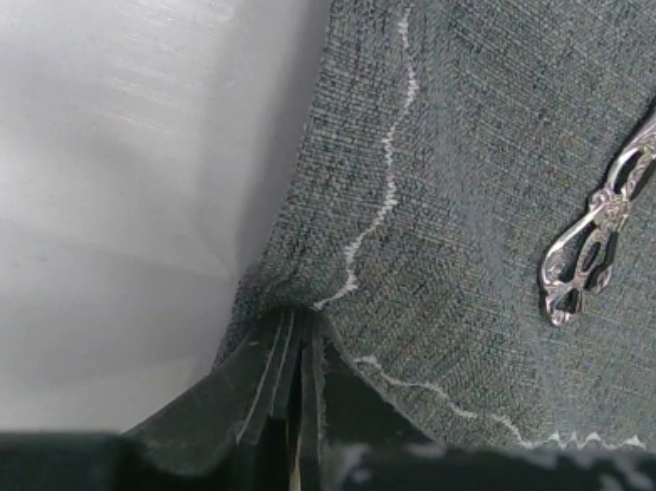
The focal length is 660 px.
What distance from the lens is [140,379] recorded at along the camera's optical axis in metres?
0.139

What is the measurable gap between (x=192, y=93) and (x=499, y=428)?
0.125 m

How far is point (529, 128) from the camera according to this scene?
15.3cm

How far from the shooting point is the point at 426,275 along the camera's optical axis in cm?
15.3

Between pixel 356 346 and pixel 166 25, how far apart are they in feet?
0.269

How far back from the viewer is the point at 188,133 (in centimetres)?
12.4

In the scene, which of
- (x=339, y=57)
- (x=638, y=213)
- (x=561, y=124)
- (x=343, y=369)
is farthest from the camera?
(x=638, y=213)

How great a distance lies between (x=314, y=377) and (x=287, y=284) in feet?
0.142

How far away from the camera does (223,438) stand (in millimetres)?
76

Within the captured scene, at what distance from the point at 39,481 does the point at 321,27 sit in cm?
10.8

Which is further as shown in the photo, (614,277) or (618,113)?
(614,277)

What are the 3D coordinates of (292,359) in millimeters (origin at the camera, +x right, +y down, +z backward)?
(-6, 19, -109)

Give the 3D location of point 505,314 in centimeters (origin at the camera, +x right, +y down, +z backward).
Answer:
(4.5, 1.8, -16.8)

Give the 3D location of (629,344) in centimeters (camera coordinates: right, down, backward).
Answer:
(9.0, 3.0, -19.5)

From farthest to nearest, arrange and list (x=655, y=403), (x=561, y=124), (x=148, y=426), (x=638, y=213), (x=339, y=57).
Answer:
(x=655, y=403) > (x=638, y=213) > (x=561, y=124) > (x=339, y=57) > (x=148, y=426)

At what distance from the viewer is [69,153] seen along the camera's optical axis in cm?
11.7

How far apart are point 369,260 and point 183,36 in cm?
6.1

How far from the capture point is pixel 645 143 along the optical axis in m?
0.166

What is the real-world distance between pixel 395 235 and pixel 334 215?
1.6 centimetres

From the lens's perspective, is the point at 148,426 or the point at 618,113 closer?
the point at 148,426

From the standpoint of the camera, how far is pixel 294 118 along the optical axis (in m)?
0.130

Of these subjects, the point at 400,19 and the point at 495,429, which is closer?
the point at 400,19

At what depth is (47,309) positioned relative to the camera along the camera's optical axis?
4.96 inches
